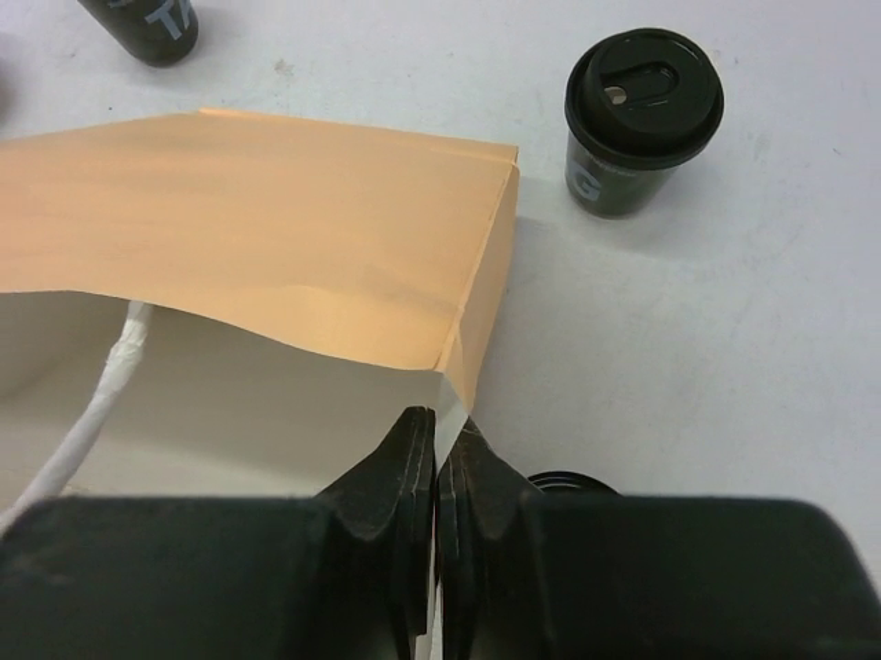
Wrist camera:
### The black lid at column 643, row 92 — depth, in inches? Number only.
11.7

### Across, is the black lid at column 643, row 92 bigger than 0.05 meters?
Yes

